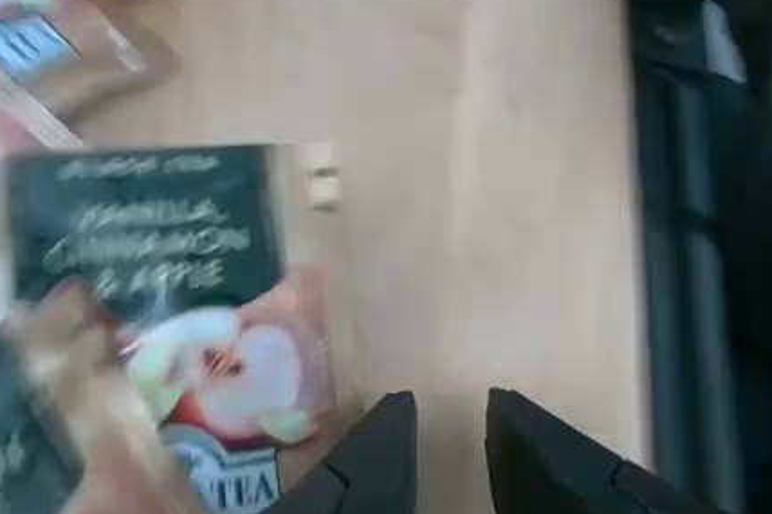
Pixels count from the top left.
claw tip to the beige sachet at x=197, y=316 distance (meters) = 0.048
